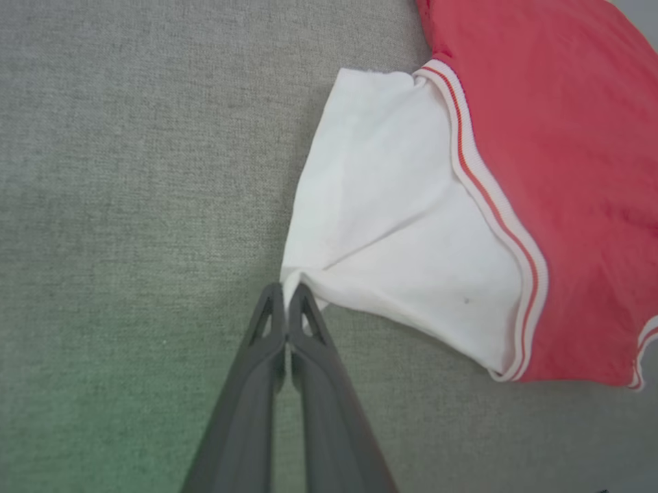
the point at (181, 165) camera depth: 4.9 inches.
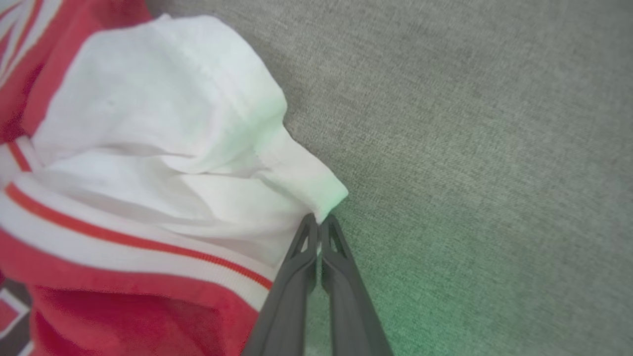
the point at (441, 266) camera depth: 3.8 inches.
